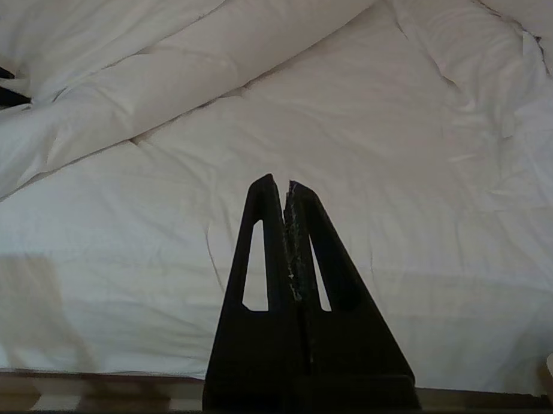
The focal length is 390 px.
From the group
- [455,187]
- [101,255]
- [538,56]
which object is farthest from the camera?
[538,56]

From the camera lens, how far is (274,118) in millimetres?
559

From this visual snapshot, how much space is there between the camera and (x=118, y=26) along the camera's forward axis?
492 millimetres

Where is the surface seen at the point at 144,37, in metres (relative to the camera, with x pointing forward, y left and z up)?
(0.493, 0.172, 0.220)

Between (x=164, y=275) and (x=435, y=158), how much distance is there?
1.148 feet

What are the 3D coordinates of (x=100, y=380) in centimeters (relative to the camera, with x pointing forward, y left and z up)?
(46.8, 22.1, -21.7)

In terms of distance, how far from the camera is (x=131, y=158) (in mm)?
477

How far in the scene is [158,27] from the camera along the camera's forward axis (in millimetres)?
500

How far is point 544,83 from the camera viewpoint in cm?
47.2

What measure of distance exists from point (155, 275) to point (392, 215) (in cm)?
26.3

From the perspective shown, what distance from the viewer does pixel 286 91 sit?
619mm

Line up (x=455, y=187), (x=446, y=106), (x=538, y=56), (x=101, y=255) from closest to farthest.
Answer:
1. (x=101, y=255)
2. (x=455, y=187)
3. (x=538, y=56)
4. (x=446, y=106)

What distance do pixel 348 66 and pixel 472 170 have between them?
12.36 inches

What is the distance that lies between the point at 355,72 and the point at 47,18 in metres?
0.471

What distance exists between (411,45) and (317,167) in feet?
1.419

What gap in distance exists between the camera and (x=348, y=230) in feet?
1.362

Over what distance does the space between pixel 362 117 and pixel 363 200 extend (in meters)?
0.173

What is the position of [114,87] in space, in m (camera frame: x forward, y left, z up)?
(0.479, 0.206, 0.151)

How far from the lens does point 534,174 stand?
1.488ft

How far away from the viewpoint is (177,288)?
1.349ft

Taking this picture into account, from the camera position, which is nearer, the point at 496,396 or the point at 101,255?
the point at 101,255

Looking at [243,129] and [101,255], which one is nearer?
[101,255]

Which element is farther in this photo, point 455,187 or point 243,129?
point 243,129
